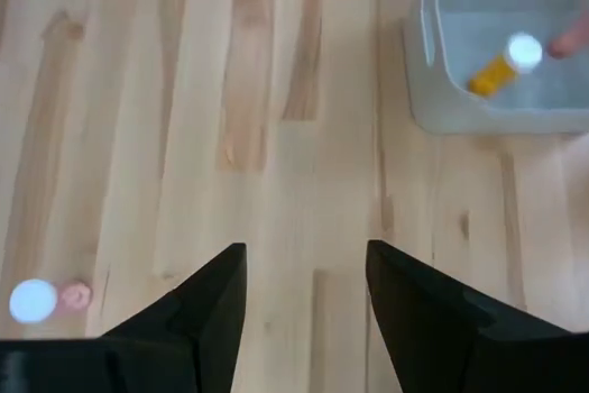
Left/right direction to push the small bottle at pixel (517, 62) to the white cap at pixel (33, 298): left.
The pale translucent plastic tub at pixel (579, 93), when compared with the white cap at pixel (33, 298) in the photo, sits on the right.
